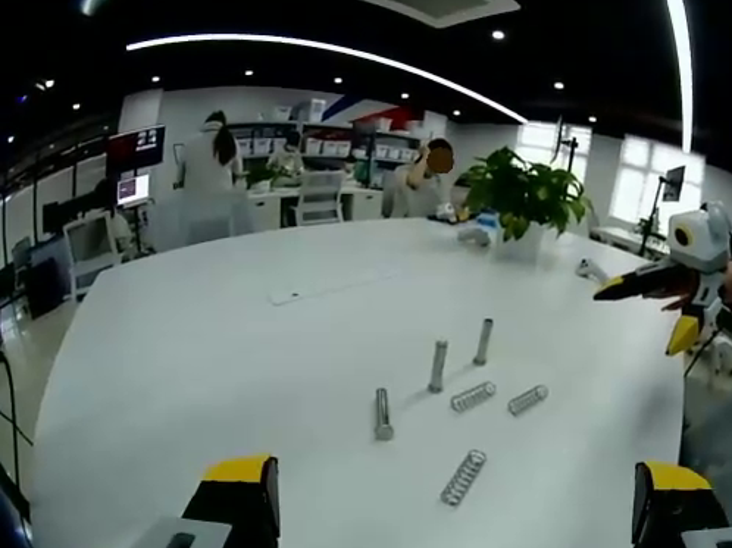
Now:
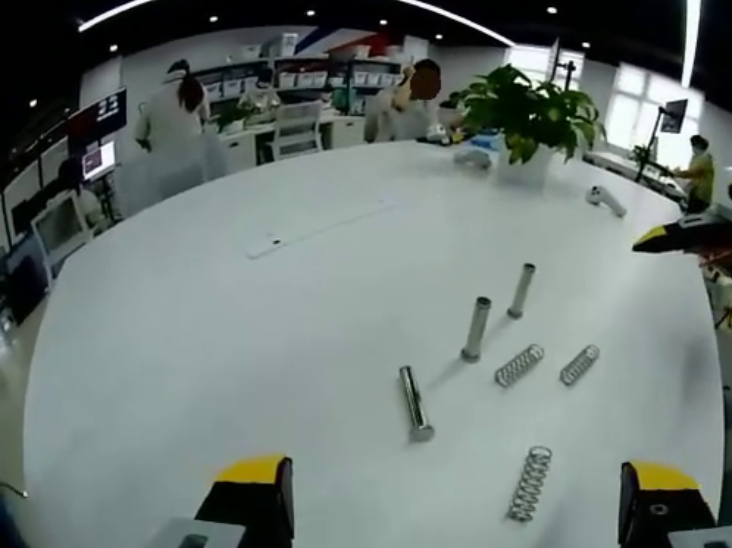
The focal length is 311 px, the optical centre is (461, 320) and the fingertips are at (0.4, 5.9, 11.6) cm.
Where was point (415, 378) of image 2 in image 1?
[388, 398]
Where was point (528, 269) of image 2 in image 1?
[487, 323]
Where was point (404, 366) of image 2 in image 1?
[380, 388]
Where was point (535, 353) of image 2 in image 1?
[488, 388]
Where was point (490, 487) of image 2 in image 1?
[431, 477]
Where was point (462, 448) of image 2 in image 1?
[415, 450]
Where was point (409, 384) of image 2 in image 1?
[383, 402]
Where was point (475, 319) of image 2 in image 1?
[436, 358]
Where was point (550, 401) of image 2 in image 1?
[497, 425]
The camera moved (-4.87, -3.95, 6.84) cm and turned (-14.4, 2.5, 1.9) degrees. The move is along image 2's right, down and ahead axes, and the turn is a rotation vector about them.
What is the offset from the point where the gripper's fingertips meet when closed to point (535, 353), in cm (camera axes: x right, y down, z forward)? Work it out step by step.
Same point in image 1: (488, 388)
Lens distortion: small
Without the rotation = (488, 388) rotated by (14.4, -2.5, -1.9) degrees = (475, 308)
Disparity in x = 475 - 535 = -60 px
Pixels from centre = 475 - 461 = 14 px
Depth = (focal length · move right - pixels from centre · move ahead) / disparity = (311 · (-4.87) - 14 · 6.84) / (-60) = (-1514.57 - 95.76) / (-60) = -1610.33 / (-60) = 26.8 cm
Right of the camera = (x - centre x) · depth / focal length = (535 - 461) · 26.8 / 311 = 6.4 cm
Down from the camera = (y - centre y) · depth / focal length = (353 - 320) · 26.8 / 311 = 2.8 cm
Offset = (right, down, depth) - fingertips = (6.4, 2.8, 26.8) - (0.4, 5.9, 11.6) = (6.0, -3.1, 15.2) cm
Between the fingers? no
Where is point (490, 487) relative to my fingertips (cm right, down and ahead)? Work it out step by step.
Same point in image 1: (431, 477)
Lens distortion: significant, but it mostly cancels in the depth
Without the rotation = (431, 477) rotated by (14.4, -2.5, -1.9) degrees = (424, 390)
Disparity in y = 390 - 487 = -97 px
Pixels from centre = 390 - 320 = 70 px
Depth = (focal length · move down - pixels from centre · move ahead) / disparity = (311 · (-3.95) - 70 · 6.84) / (-97) = (-1228.45 - 478.8) / (-97) = -1707.25 / (-97) = 17.6 cm
Right of the camera ≈ 1.8 cm
Down from the camera ≈ 10.5 cm
Offset = (right, down, depth) - fingertips = (1.8, 10.5, 17.6) - (0.4, 5.9, 11.6) = (1.4, 4.6, 6.0) cm
Between the fingers? no
